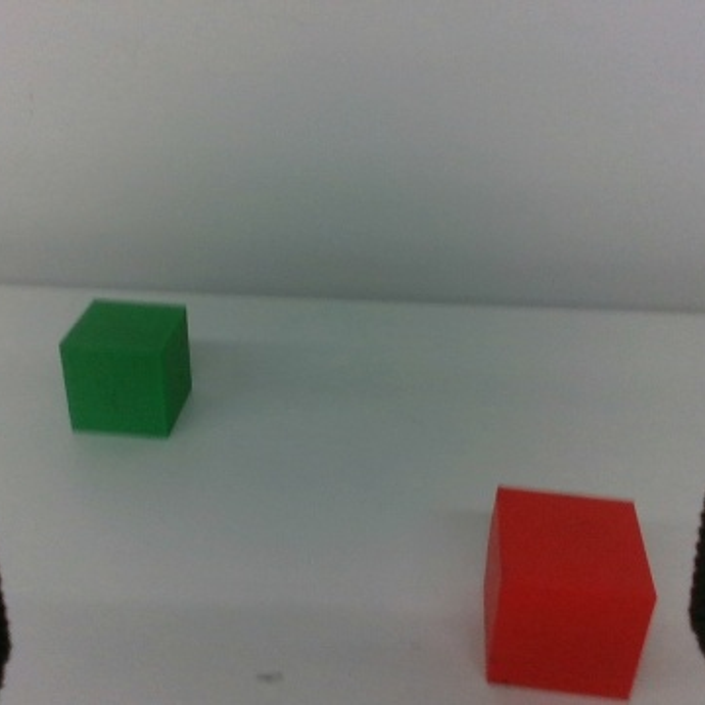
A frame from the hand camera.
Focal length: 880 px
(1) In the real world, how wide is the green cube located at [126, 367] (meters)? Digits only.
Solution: 0.064
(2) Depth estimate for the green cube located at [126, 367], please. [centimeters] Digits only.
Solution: 42.5
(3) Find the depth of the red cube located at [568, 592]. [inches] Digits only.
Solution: 11.3
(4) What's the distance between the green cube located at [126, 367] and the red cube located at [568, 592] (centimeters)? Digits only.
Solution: 23.2
